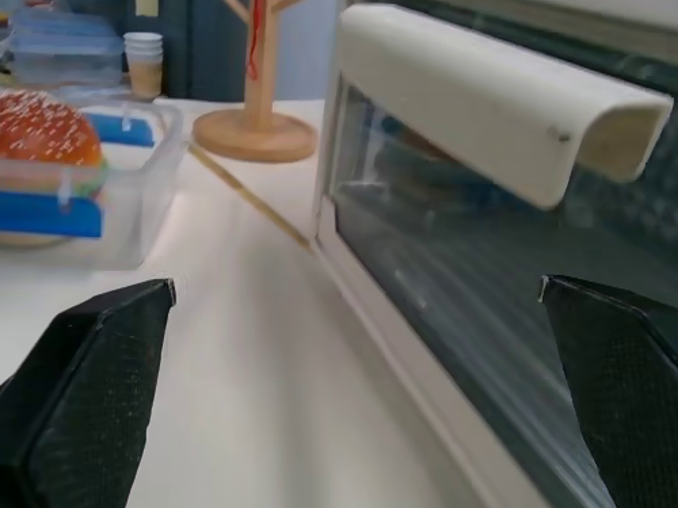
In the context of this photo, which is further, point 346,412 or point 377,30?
point 346,412

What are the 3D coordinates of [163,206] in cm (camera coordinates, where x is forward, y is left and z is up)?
(37.3, 12.2, 3.3)

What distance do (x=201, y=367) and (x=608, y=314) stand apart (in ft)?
0.714

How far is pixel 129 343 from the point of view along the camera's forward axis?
0.081 m

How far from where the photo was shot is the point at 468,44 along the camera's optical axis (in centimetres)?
16.5

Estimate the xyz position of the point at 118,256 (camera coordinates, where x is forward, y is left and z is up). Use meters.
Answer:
(0.326, 0.134, -0.002)

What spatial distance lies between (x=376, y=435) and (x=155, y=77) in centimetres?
101.6

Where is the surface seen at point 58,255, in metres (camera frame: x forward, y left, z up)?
(0.330, 0.173, -0.001)

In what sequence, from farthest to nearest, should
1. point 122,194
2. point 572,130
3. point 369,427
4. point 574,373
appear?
point 122,194
point 369,427
point 572,130
point 574,373

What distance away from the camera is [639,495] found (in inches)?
2.80

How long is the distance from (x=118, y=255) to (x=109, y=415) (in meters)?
0.274

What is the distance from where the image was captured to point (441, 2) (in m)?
0.218

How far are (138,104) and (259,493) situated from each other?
314 mm

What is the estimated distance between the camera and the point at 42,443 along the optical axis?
57 mm

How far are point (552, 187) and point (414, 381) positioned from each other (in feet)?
0.411

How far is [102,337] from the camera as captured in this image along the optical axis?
72mm

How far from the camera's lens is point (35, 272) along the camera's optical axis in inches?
12.40

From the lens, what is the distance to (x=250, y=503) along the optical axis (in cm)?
20.2

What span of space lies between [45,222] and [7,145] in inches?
2.19

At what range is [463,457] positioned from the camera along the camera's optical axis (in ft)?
0.645

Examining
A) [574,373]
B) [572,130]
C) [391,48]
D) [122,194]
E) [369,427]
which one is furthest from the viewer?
[122,194]

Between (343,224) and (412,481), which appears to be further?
(343,224)

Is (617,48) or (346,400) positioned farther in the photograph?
(346,400)
